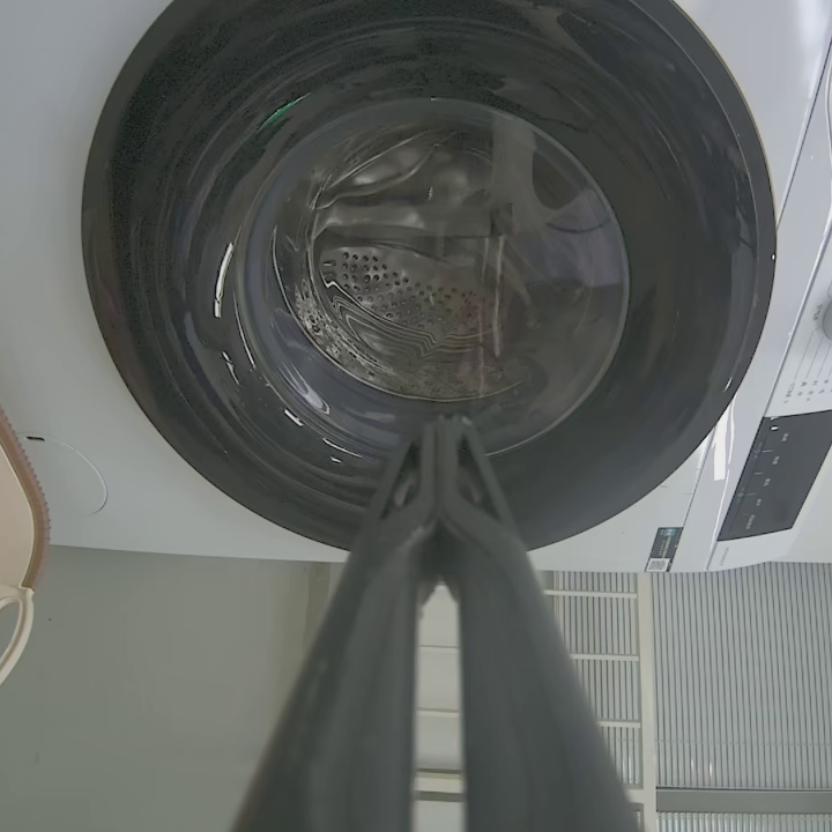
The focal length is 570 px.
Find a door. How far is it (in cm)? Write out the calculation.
Pixel: (175, 288)
Opposite edges: (87, 274), (772, 274)
Size in the image = 772 - 87 = 685 px
Actual size ≈ 48.9 cm
Depth = focal length × actual size / size in the image = 570 × 48.9 / 685 = 40.7 cm
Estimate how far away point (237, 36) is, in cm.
33.2
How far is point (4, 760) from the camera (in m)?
0.620
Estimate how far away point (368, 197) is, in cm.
46.2
